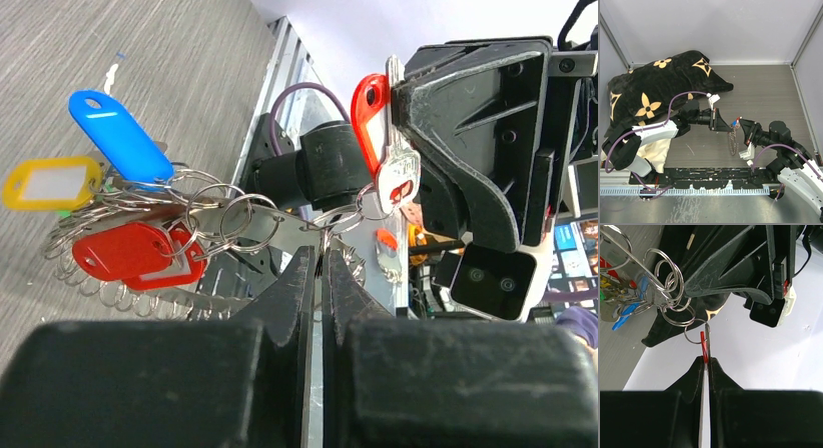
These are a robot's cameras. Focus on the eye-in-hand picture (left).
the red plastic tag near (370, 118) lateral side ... right
